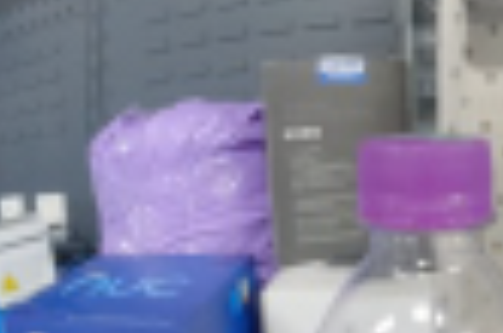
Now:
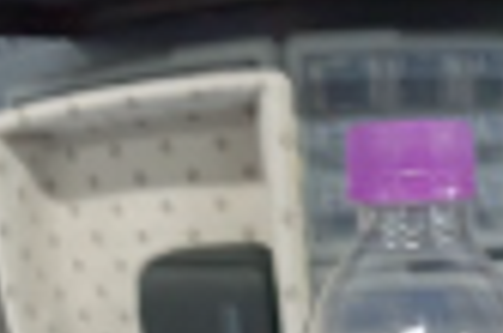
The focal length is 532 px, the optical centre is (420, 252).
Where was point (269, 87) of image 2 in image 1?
out of view
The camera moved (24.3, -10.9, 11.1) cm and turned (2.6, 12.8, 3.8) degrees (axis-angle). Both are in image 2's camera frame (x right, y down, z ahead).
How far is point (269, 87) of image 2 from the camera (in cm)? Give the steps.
In image 1: out of view, so can't triangulate
Depth by eye: about 30.7 cm
